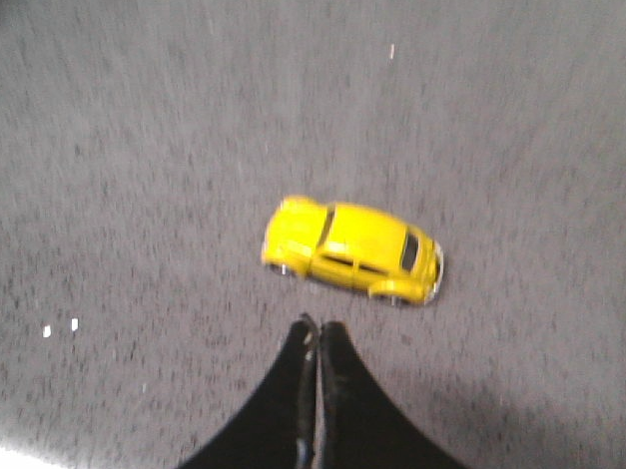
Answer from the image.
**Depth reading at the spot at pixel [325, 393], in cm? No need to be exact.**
9 centimetres from the camera.

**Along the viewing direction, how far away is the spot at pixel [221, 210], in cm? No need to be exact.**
Estimated at 33 centimetres.

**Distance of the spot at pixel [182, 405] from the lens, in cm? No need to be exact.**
Its depth is about 27 centimetres.

